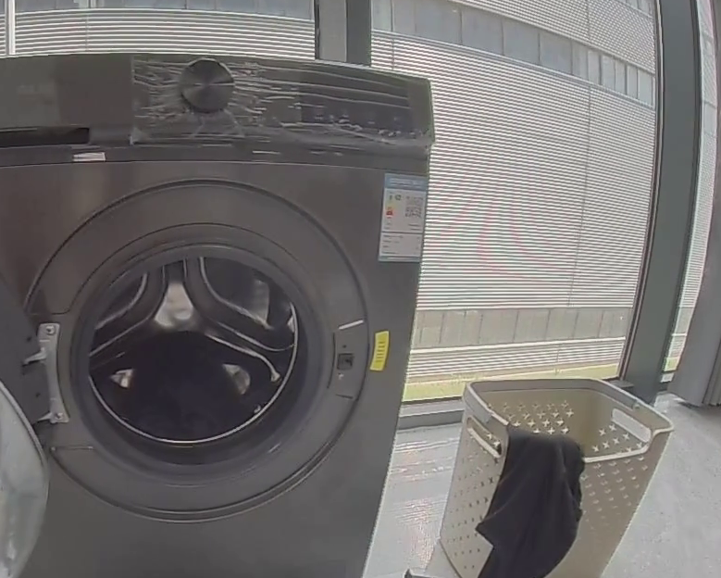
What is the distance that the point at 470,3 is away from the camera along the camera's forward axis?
1386 millimetres

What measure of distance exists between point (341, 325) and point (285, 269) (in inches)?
4.34

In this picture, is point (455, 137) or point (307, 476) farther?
point (455, 137)

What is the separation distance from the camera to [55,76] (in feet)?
1.359

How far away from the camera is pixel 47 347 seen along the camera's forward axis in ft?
1.527

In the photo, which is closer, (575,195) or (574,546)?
(574,546)

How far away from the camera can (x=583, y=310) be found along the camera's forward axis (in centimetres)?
187.9

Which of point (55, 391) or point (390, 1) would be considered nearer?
point (55, 391)

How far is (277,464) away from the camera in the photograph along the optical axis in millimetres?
642

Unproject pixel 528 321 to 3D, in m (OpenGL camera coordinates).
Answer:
(0.586, -0.104, -1.744)

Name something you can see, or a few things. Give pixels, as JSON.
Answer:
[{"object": "washing machine", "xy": [192, 339]}]

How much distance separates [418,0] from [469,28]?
0.597 feet

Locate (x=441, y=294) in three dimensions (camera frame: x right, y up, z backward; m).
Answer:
(0.245, -0.013, -1.519)

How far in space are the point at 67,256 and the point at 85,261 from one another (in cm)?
2.2

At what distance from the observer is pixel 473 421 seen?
2.903 ft

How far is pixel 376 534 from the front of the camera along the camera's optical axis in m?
0.990

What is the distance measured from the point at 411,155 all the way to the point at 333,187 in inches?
4.49

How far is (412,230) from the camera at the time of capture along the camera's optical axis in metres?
0.650
